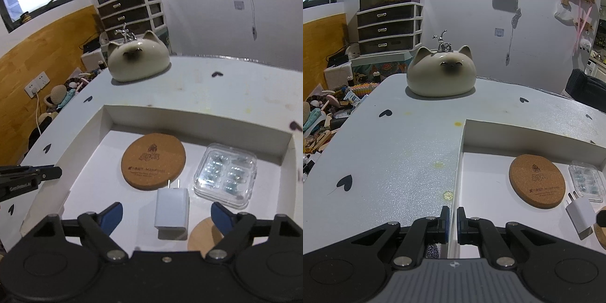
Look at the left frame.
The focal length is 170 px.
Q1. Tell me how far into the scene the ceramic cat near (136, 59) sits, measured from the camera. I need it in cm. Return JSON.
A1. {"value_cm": 39.7}

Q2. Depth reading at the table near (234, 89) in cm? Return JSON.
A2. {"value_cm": 32.0}

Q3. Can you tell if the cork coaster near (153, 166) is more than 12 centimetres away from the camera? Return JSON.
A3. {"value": true}

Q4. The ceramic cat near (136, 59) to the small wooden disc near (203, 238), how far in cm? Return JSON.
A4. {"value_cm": 41.3}

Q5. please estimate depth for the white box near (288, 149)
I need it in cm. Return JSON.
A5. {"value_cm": 17.2}

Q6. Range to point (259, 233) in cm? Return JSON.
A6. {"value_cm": 7.1}

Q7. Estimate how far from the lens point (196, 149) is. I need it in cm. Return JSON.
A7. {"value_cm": 24.9}

